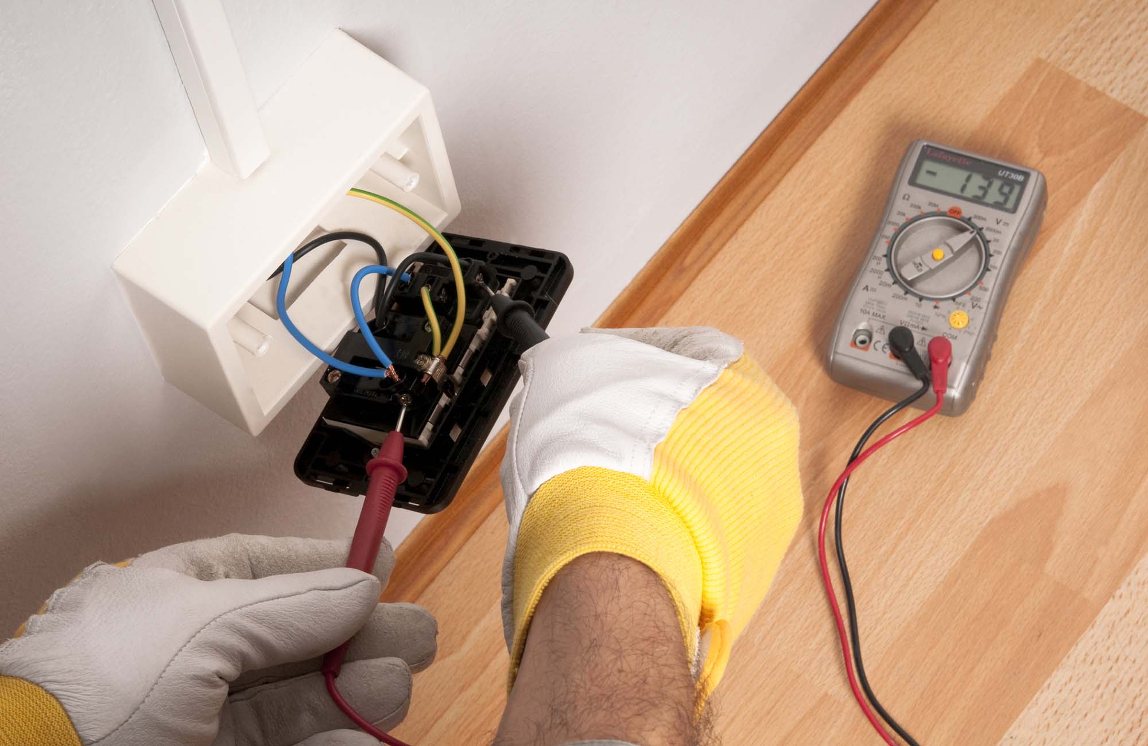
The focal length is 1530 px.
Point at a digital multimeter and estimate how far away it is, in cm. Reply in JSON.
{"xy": [937, 268], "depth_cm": 77.3}
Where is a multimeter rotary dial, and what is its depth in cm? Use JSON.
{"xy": [938, 256], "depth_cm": 77.2}
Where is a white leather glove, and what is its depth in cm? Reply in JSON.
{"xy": [650, 475], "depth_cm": 53.2}
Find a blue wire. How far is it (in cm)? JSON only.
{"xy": [311, 344], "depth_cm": 57.4}
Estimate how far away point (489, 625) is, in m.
0.75
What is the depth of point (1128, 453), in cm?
73.6
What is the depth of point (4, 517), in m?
0.53
